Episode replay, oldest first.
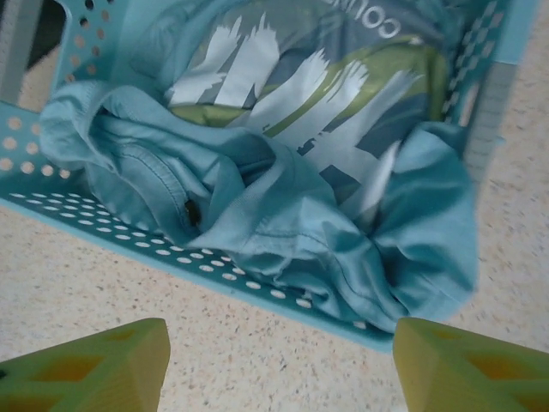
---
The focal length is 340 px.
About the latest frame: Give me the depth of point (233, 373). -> 264 mm
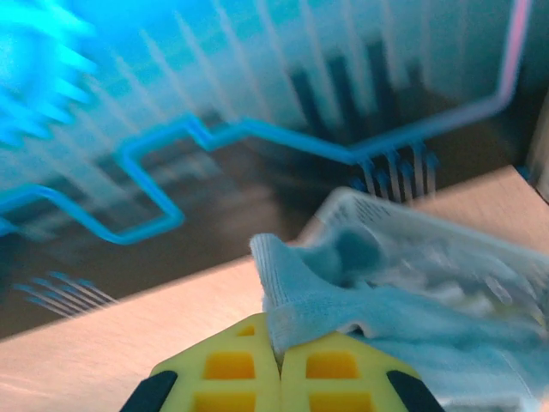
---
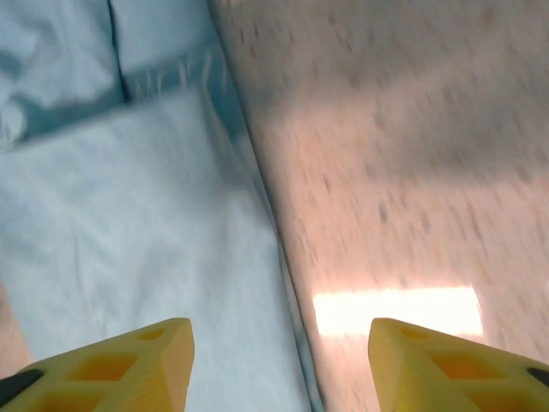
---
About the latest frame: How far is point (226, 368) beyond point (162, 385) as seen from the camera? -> 124 mm
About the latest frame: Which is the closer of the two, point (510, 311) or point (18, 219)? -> Point (510, 311)
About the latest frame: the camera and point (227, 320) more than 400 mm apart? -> No
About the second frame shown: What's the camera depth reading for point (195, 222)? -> 516 mm
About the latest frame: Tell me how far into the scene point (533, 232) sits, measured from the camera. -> 116 mm
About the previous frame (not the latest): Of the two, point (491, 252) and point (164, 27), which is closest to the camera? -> Point (164, 27)
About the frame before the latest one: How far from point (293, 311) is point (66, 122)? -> 393 mm
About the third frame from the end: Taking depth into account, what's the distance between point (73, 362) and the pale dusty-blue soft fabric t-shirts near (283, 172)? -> 136 mm
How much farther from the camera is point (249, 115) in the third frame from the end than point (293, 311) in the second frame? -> 152 mm
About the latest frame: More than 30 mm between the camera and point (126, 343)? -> Yes
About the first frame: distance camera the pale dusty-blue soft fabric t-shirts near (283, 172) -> 187 mm
